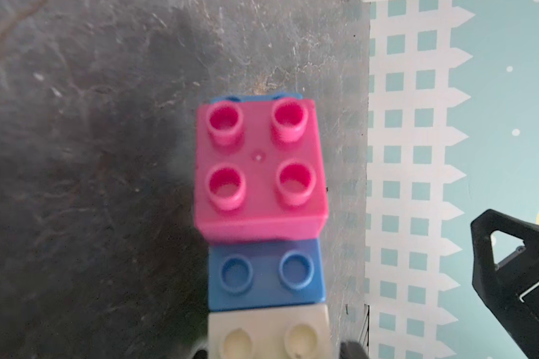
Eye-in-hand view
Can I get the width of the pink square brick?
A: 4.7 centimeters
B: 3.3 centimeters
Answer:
B
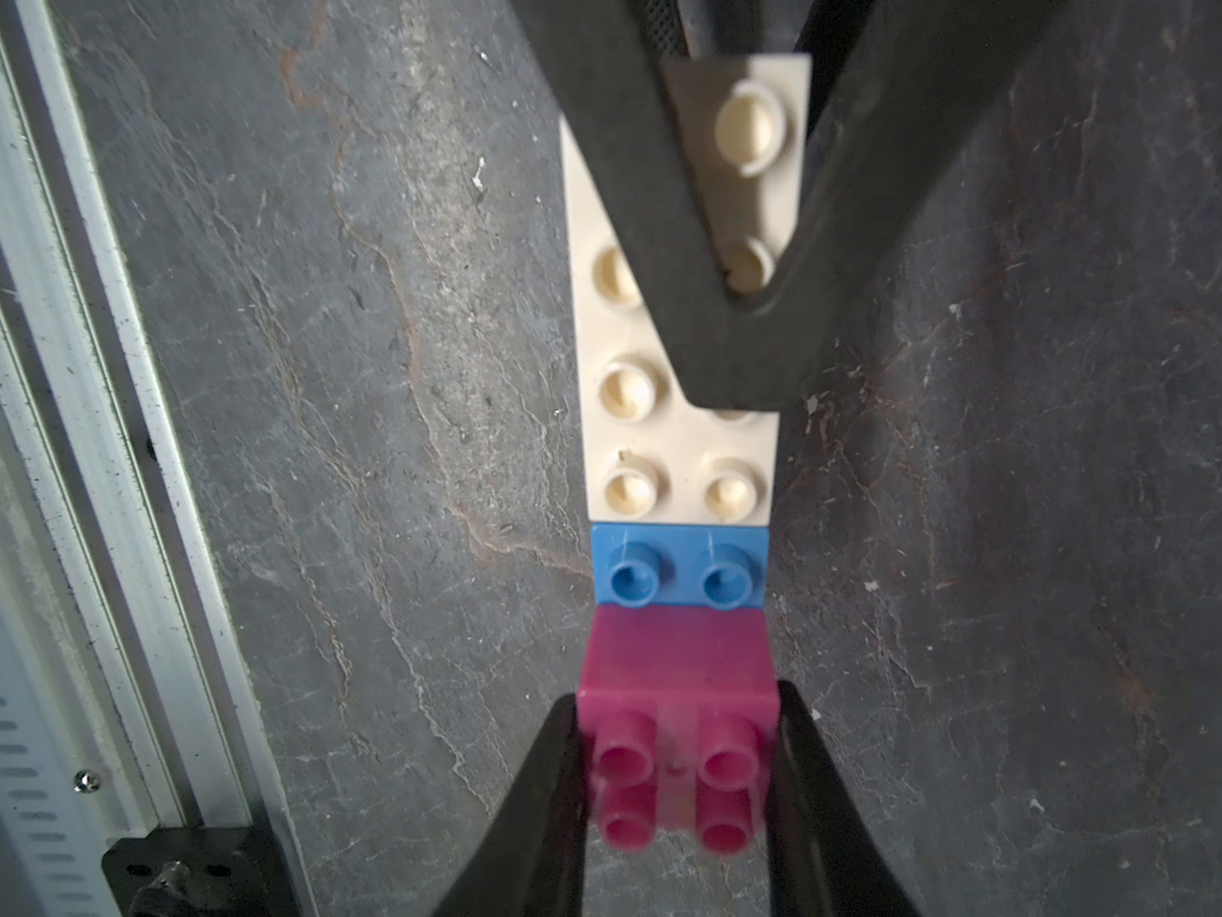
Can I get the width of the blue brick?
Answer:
1.4 centimeters
